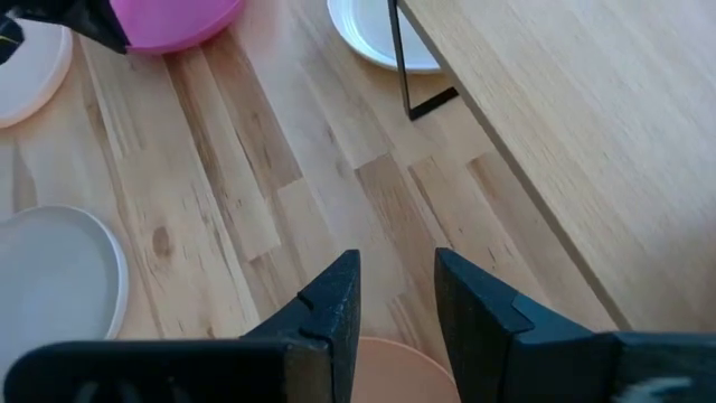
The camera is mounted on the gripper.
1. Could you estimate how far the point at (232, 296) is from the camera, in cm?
32.8 cm.
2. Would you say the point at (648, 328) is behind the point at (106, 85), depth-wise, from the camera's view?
Nope.
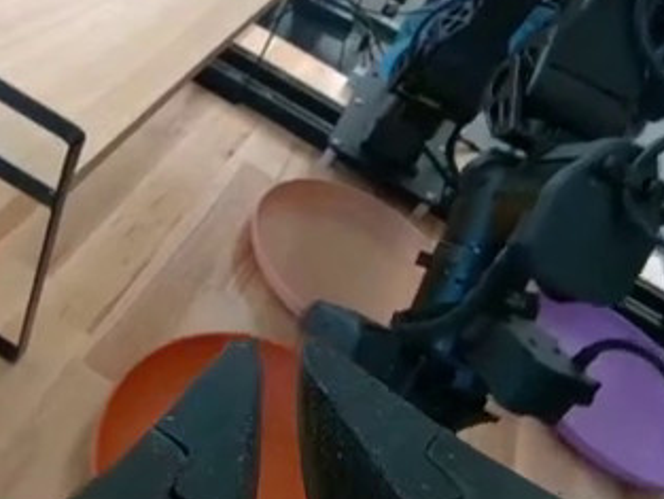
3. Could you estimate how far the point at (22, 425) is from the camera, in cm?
36.2 cm.
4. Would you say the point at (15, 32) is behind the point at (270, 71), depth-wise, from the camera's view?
Nope.
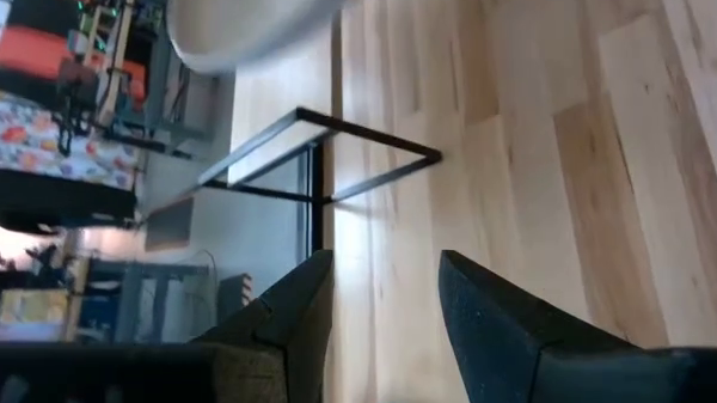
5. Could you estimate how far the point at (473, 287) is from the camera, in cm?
8.1 cm.
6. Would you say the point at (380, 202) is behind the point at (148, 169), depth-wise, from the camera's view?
Nope.
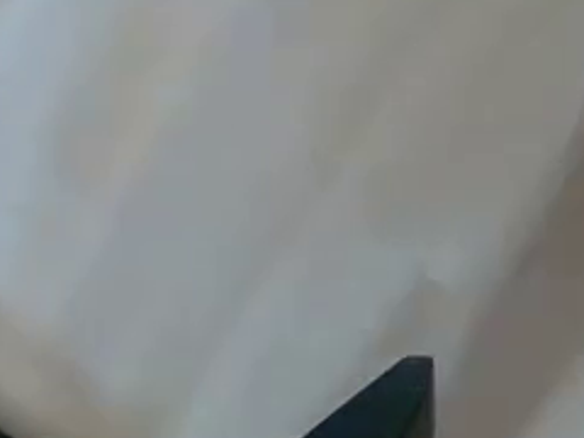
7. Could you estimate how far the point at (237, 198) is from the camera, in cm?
33.2 cm.
